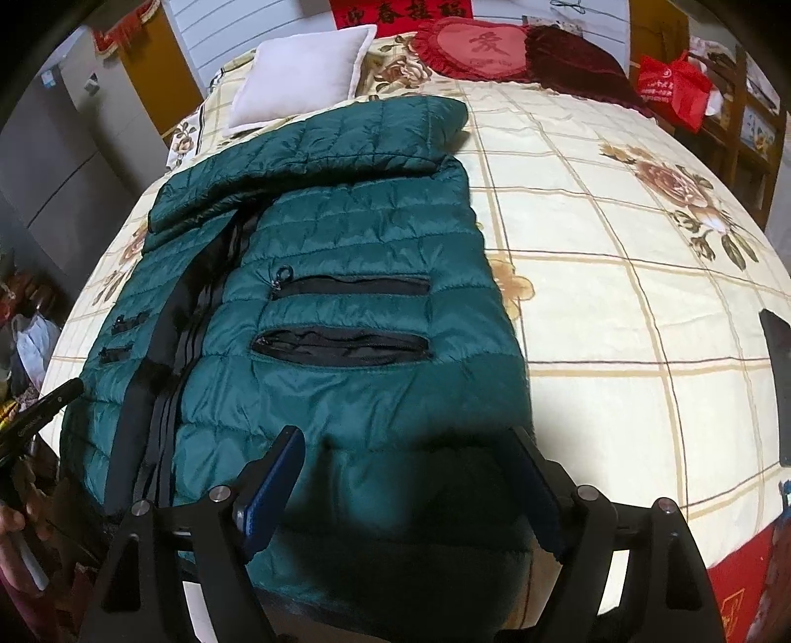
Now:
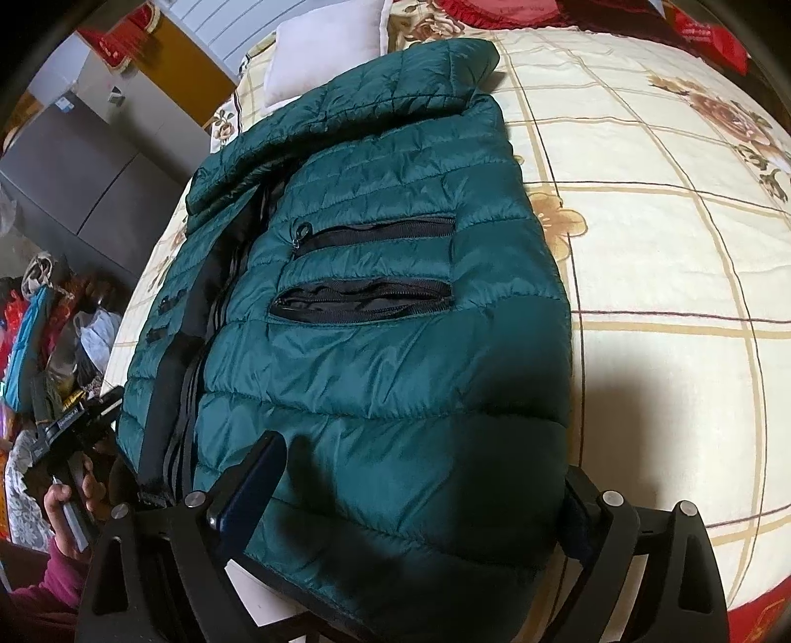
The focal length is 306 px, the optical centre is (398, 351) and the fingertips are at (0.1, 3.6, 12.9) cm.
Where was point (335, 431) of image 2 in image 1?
[339, 462]
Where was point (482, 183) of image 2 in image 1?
[454, 252]
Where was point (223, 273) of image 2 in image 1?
[192, 302]
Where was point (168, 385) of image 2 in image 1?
[137, 413]
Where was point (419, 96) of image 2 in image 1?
[399, 155]
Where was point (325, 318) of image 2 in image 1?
[314, 361]
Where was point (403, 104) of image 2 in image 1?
[382, 160]
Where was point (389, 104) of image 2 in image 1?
[370, 158]
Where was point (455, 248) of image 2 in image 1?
[433, 309]
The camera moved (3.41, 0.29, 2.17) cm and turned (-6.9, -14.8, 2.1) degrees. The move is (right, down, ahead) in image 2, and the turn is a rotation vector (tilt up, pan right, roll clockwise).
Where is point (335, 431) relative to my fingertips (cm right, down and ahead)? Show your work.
Same point in image 1: (339, 462)
Lens distortion: small
Corrected for the turn = (339, 462) rotated by (6.9, 14.8, -2.1) degrees = (423, 421)
Shift in x = 423 - 335 = 88 px
Pixels from centre = 423 - 398 = 25 px
Depth = (focal length × move right - pixels from centre × move ahead) / shift = (306 × 3.41 - 25 × 2.17) / 88 = (1043.46 - 54.25) / 88 = 989.21 / 88 = 11.2 cm
Right of the camera ≈ -2.4 cm
Down from the camera ≈ 3.1 cm
From the fingertips = (right, down, depth) - fingertips = (-2.4, 3.1, 11.2) - (0.1, 3.6, 12.9) = (-2.5, -0.5, -1.7) cm
Would closing now pinch that exact spot? maybe
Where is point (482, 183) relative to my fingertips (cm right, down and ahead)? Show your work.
Same point in image 1: (454, 252)
Lens distortion: too large to triangulate
Depth ≈ 14.0 cm
Right of the camera ≈ 4.4 cm
Down from the camera ≈ -8.9 cm
From the fingertips = (right, down, depth) - fingertips = (4.4, -8.9, 14.0) - (0.1, 3.6, 12.9) = (4.3, -12.5, 1.1) cm
Would closing now pinch that exact spot? no
